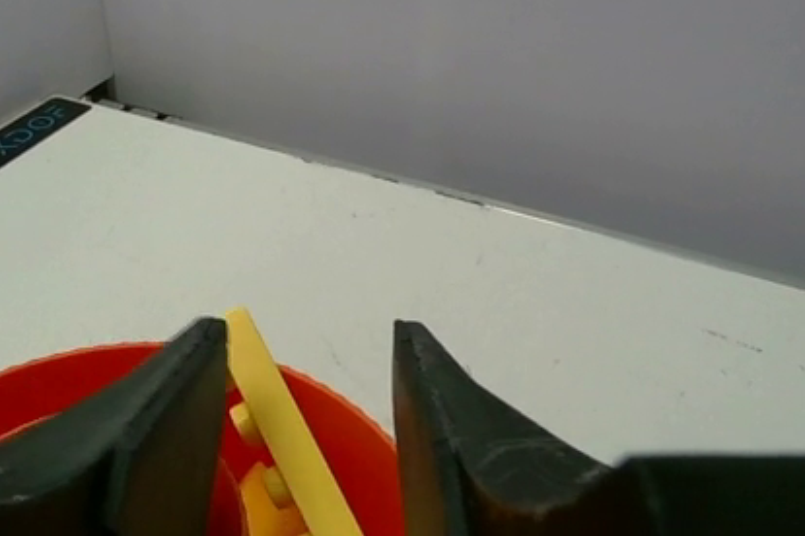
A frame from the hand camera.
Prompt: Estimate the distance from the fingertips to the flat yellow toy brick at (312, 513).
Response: 4.0 cm

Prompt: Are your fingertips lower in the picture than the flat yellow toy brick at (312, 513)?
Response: no

